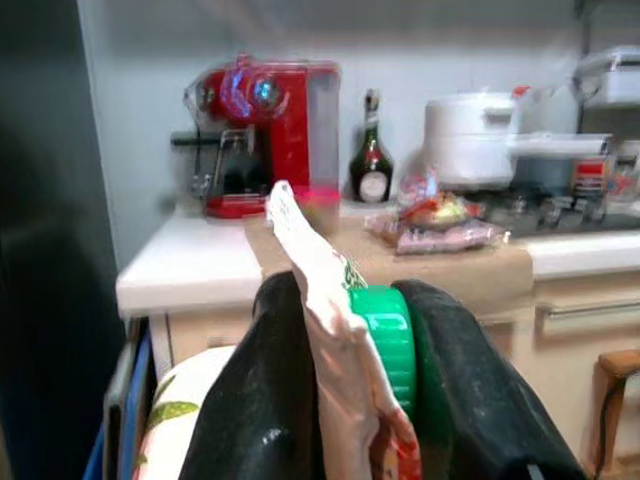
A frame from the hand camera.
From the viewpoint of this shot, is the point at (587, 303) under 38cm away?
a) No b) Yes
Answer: a
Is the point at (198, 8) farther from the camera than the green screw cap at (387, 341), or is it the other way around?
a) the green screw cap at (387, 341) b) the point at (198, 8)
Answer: b
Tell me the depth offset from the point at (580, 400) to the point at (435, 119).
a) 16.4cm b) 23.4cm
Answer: b
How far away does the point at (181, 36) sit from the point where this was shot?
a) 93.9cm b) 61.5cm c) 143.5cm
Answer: a
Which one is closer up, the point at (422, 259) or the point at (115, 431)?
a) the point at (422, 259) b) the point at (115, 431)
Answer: b
